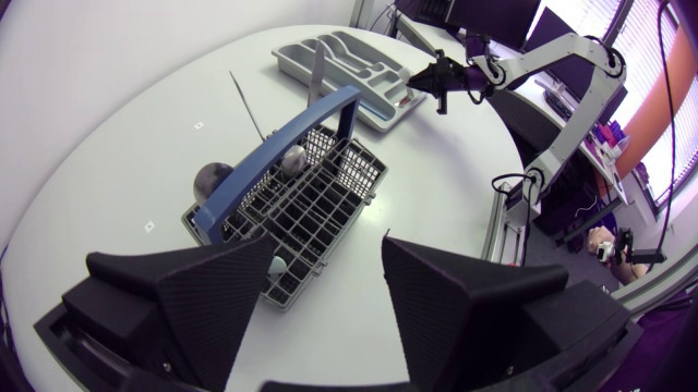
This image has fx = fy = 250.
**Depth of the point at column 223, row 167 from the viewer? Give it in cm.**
around 17.7 centimetres

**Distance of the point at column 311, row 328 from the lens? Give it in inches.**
around 11.5 inches

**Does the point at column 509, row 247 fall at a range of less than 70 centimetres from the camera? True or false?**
true

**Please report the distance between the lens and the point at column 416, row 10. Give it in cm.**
around 107.4 centimetres

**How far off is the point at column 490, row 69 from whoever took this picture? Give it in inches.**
around 15.4 inches

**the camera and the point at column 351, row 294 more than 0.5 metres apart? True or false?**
false

